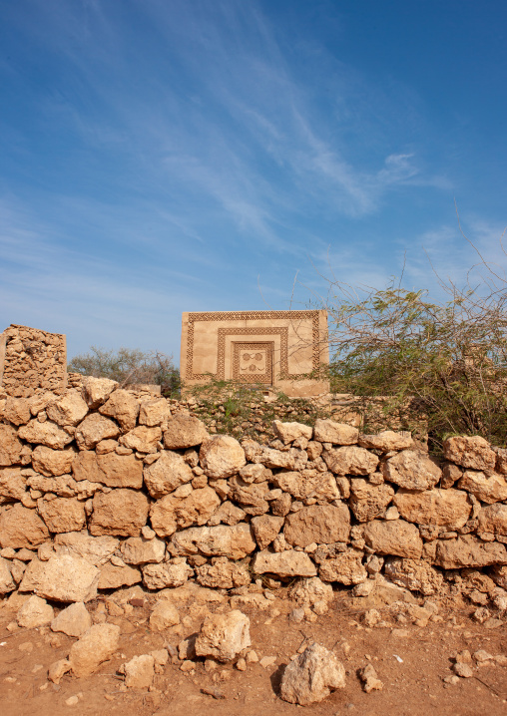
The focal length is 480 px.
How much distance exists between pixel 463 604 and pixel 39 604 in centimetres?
301

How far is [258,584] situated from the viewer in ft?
11.6

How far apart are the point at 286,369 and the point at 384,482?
317 inches

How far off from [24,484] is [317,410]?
5.79 meters

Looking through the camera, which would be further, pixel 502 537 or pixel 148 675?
pixel 502 537

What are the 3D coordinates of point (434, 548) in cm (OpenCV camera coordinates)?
(135, 142, 353)

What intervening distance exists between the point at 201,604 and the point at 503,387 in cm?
319

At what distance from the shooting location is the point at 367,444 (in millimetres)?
3645

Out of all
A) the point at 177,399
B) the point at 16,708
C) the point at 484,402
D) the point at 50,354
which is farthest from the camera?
the point at 177,399

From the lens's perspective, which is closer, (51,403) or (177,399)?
(51,403)

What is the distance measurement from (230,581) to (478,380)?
2863 millimetres

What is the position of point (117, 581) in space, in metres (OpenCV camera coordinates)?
(-1.00, 1.64, 3.49)

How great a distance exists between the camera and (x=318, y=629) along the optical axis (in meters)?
3.15

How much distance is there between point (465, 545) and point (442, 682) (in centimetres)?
109

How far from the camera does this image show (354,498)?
3590mm

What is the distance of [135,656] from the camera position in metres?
2.79

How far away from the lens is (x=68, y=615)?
316cm

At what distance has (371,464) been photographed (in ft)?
11.8

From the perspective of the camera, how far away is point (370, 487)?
359 cm

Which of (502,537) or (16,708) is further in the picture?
(502,537)

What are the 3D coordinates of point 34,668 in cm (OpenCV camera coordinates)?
(-129, 183, 280)

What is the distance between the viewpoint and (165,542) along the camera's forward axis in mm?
3625

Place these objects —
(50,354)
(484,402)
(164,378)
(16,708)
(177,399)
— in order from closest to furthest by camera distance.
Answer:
(16,708) < (484,402) < (50,354) < (177,399) < (164,378)
